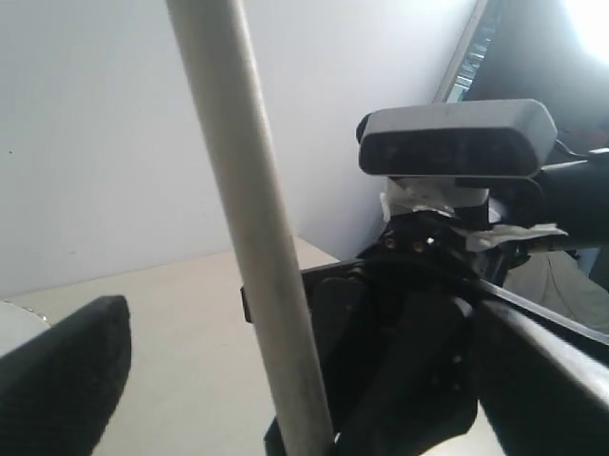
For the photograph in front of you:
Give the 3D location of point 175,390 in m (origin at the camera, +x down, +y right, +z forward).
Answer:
(0.182, -0.125, 0.465)

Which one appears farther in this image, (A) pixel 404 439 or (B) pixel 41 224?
(B) pixel 41 224

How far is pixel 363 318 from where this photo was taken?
19.3 centimetres

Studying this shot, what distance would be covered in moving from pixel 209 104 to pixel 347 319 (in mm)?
117

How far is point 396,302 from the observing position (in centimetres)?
20.4

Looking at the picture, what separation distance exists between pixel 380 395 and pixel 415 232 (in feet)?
0.299

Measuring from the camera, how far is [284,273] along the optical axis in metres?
0.107

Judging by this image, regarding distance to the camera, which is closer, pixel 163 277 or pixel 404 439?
pixel 404 439

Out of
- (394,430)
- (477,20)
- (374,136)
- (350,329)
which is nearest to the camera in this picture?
(394,430)

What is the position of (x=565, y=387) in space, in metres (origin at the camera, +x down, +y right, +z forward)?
(0.032, 0.046, 0.083)

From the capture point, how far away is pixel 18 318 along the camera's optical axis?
12.56 inches

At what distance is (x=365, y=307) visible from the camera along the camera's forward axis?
196mm

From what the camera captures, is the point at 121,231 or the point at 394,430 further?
the point at 121,231

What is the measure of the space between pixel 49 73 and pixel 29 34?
4.1 centimetres

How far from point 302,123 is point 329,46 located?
13.2 cm

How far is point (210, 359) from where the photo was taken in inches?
20.86

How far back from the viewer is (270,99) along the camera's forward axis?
0.711 metres

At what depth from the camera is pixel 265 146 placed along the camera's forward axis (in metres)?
0.098

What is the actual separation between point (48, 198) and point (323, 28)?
0.460 meters

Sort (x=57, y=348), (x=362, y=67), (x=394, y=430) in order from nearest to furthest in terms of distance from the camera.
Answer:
(x=57, y=348) → (x=394, y=430) → (x=362, y=67)

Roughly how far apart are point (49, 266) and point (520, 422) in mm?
548

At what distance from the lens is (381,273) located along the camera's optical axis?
0.210 m

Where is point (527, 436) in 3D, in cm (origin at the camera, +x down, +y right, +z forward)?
(4.6, 4.5, 9.5)
